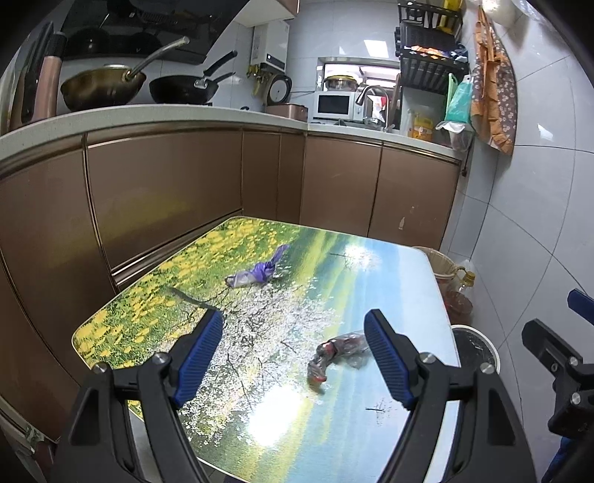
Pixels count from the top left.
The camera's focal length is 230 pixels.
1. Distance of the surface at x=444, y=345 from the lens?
Approximately 279 millimeters.
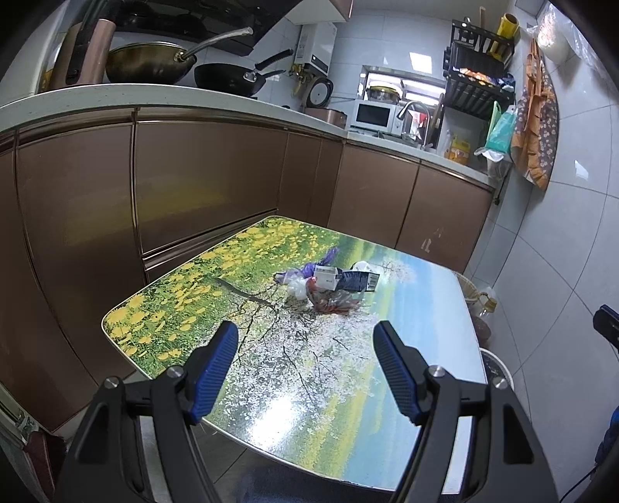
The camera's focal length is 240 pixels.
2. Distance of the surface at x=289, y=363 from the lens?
Approximately 278 millimeters.
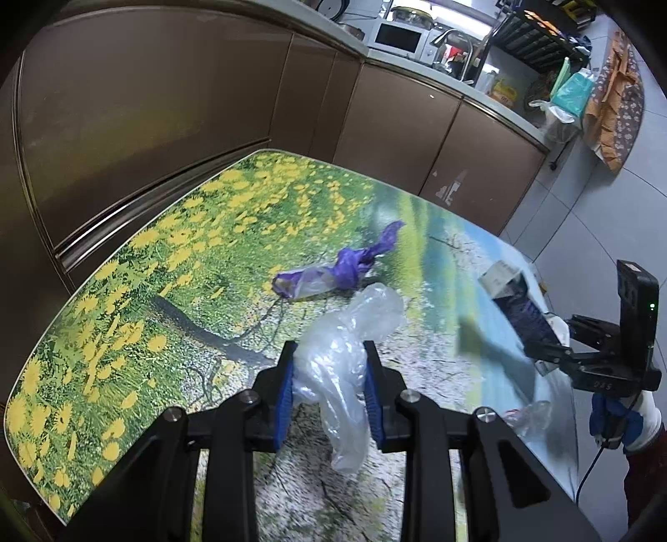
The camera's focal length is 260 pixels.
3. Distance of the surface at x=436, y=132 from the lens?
Approximately 898 millimeters.
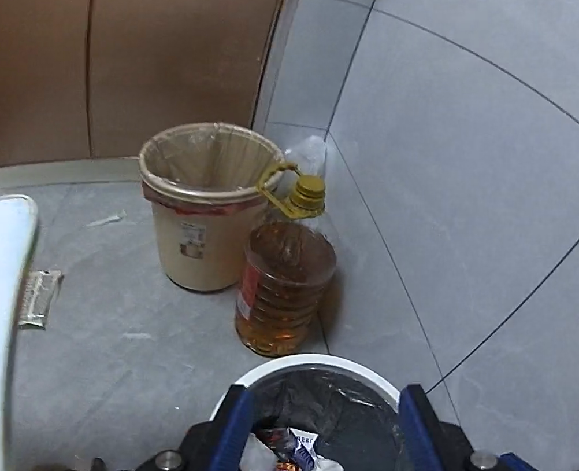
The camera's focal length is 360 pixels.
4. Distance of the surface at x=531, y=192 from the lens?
Approximately 256 millimeters.
